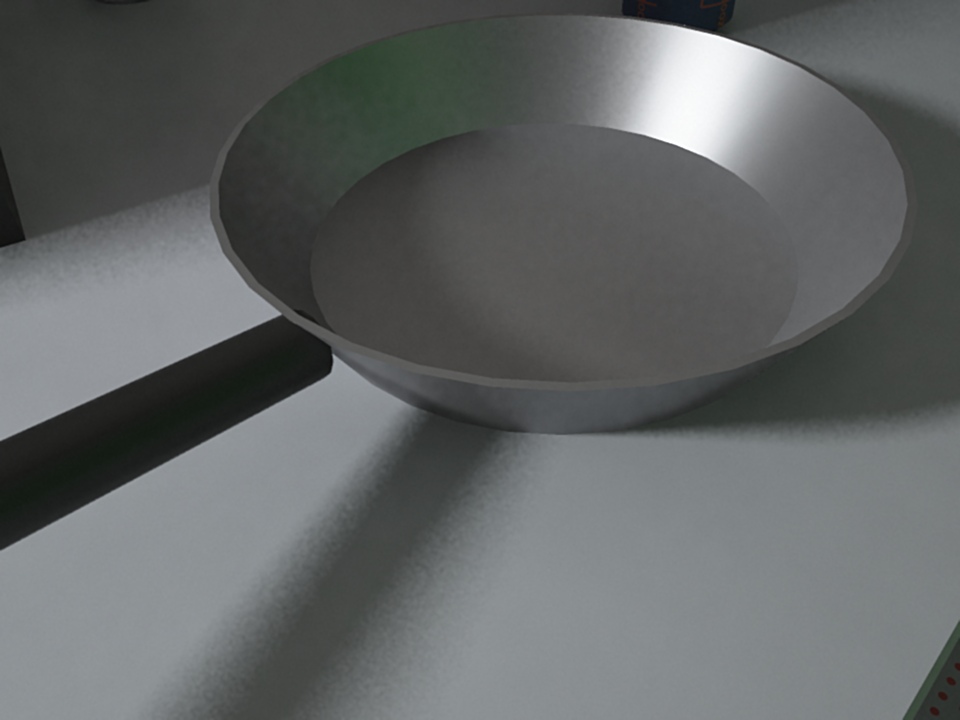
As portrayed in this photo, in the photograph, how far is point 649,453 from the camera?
0.815ft

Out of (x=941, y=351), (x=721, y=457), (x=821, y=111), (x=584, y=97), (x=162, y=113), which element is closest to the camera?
(x=721, y=457)

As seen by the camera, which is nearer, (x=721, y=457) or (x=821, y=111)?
(x=721, y=457)

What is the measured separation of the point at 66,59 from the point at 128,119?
0.093m

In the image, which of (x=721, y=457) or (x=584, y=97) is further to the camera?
(x=584, y=97)

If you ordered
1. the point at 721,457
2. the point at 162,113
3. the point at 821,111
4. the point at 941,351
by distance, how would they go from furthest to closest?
the point at 162,113 → the point at 821,111 → the point at 941,351 → the point at 721,457

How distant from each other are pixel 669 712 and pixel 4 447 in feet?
0.532

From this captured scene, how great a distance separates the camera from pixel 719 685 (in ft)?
0.646

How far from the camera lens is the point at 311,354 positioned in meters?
0.227

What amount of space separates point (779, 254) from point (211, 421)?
0.215m

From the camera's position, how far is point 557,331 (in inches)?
11.13

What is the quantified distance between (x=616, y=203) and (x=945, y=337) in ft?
0.428

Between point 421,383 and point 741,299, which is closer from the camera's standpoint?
point 421,383

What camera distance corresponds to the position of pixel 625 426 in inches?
9.89

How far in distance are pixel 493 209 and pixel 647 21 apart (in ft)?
0.384

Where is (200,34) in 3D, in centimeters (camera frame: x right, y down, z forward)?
(-16.5, -19.2, 48.4)

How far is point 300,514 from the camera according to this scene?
236mm

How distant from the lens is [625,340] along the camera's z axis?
0.278 meters

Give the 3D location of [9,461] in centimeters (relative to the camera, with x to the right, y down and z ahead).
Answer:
(-10.2, 2.2, 17.7)

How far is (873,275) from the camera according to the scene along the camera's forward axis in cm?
23.9

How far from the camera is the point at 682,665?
7.90 inches

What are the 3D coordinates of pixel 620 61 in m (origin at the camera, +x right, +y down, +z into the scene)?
(0.064, -0.136, 0.374)

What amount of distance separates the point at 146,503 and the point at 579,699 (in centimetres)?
13.5
